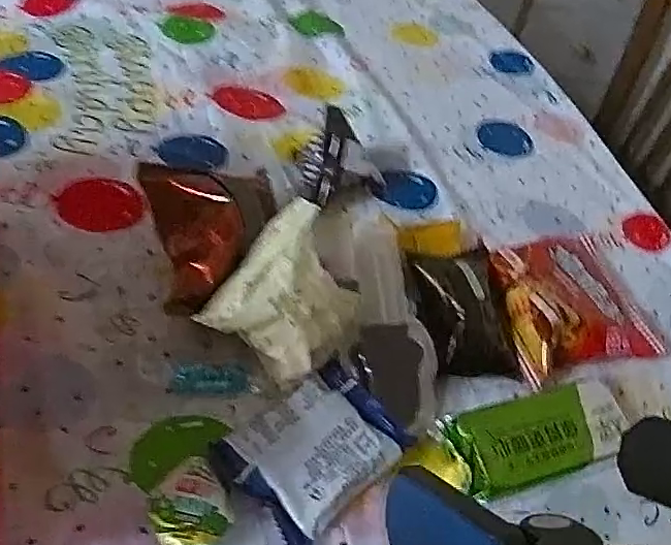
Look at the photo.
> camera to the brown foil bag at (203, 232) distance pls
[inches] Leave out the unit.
14.9
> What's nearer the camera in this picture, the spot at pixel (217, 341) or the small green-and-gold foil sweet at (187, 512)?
small green-and-gold foil sweet at (187, 512)
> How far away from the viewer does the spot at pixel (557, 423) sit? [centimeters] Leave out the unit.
38.4
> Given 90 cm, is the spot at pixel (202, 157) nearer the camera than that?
yes
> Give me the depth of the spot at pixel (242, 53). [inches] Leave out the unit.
22.5
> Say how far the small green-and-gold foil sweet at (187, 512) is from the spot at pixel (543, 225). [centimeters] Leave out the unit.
33.0
